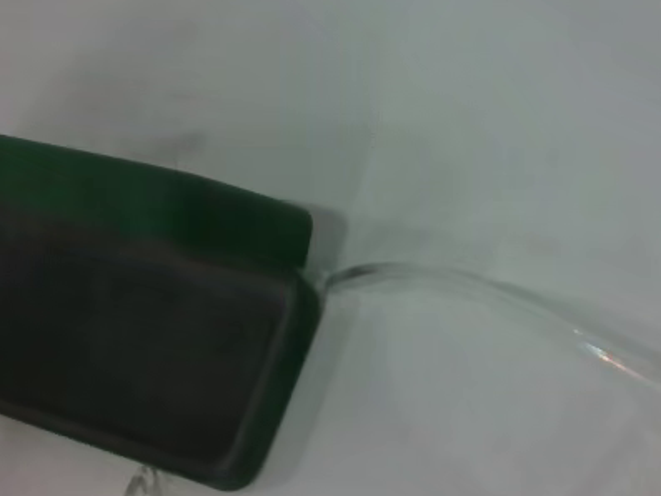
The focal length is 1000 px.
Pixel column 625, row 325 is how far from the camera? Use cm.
25.8 cm
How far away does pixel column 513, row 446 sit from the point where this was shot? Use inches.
10.1 in
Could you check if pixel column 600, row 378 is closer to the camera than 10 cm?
No
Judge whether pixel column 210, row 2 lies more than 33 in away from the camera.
No
